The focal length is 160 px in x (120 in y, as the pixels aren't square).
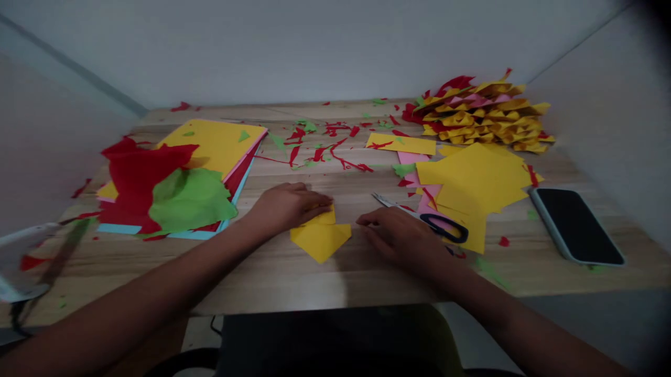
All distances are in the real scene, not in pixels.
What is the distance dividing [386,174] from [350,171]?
0.240 ft

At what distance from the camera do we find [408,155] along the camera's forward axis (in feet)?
1.154

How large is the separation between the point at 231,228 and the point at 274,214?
60mm

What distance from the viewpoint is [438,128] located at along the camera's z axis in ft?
1.276

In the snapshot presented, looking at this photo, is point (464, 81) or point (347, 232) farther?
point (464, 81)

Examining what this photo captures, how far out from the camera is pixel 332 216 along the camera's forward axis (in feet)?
0.934

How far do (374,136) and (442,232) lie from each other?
0.296m

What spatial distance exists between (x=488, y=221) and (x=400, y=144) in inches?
9.86

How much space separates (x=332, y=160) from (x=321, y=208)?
145mm

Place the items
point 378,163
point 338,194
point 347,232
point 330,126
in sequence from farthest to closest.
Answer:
1. point 330,126
2. point 378,163
3. point 338,194
4. point 347,232

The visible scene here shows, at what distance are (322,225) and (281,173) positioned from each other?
0.540 feet

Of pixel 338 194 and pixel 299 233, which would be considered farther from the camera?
pixel 338 194

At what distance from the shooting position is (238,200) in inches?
12.26

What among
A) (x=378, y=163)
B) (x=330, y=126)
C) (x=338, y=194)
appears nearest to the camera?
(x=338, y=194)

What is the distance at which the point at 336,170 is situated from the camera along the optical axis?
0.341m

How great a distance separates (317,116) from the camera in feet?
1.409

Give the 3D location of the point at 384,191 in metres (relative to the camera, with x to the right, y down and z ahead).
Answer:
(0.094, 0.013, 0.313)

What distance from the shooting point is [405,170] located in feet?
1.096

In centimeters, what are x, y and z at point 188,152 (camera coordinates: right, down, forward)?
(-30.4, -9.6, 34.1)

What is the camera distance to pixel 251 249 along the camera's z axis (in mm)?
221

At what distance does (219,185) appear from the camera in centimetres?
31.2

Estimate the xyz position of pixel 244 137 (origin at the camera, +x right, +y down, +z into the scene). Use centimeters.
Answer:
(-21.1, -15.2, 38.2)

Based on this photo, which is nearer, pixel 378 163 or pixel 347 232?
pixel 347 232
